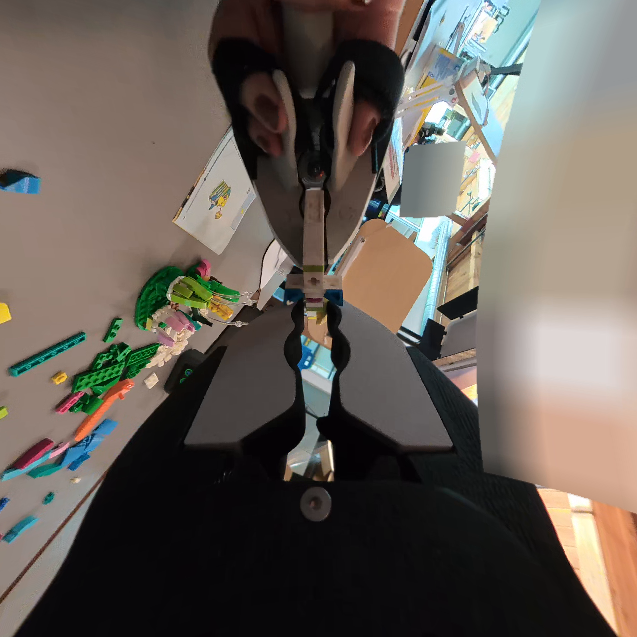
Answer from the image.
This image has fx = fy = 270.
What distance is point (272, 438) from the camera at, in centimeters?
6.8 centimeters.
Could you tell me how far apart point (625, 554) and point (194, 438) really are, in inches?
113.7 inches.
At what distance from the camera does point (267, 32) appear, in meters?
0.112 meters.
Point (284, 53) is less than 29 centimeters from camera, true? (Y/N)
Y.
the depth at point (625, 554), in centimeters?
165.7 centimeters.
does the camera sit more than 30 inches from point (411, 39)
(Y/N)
N.
